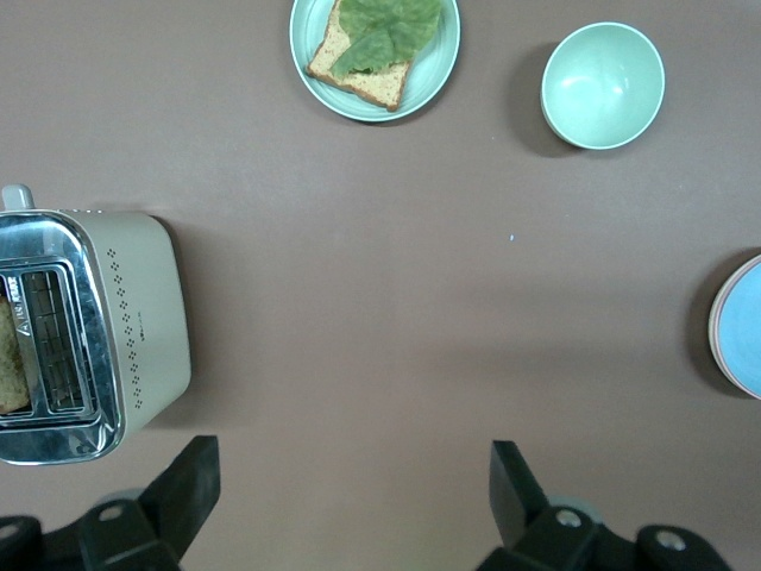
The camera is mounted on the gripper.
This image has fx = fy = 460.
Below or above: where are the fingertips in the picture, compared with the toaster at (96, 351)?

In the picture, the fingertips are below the toaster at (96, 351).

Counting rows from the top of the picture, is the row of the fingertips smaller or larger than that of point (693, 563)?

The row number is smaller for the fingertips.

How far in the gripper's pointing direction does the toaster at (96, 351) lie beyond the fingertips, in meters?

0.273 m from the fingertips.

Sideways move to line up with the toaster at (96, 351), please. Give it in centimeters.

Roughly 26.6 cm left.

